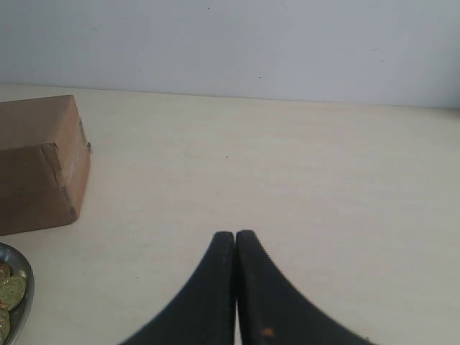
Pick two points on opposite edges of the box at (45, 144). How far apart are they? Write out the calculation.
Real span ≈ 15.8 cm
Opposite edges: (45, 227), (46, 97)
Span in the image = √((46 − 45)² + (227 − 97)²) = 130 px
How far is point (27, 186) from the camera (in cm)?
36.7
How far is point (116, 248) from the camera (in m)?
0.368
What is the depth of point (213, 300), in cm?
7.7
